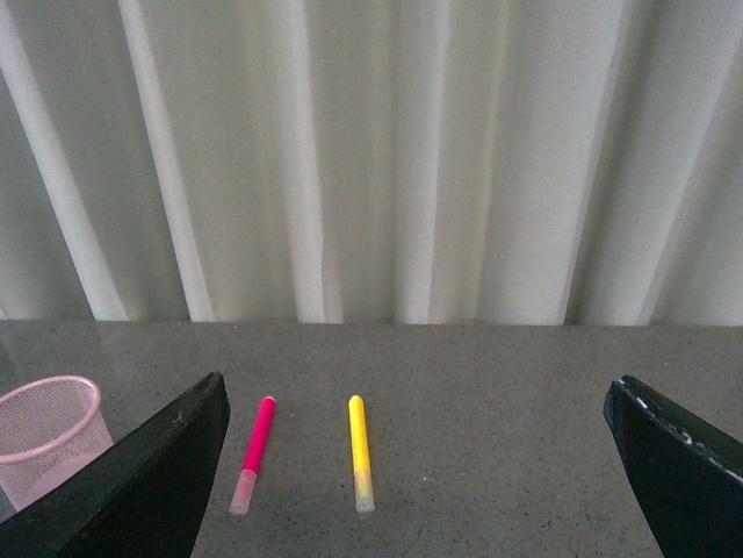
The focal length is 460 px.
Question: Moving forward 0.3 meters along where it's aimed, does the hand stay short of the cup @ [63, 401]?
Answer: No.

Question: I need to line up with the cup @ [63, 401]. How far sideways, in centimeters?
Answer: 27.1 centimeters left.

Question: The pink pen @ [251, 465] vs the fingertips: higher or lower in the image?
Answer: Lower.

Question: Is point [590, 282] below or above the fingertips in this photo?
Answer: Above.

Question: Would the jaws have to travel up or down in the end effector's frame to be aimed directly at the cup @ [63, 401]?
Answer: Down.

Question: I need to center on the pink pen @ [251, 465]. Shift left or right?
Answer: Left.

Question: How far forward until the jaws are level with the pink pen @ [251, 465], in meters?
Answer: Approx. 0.212 meters.

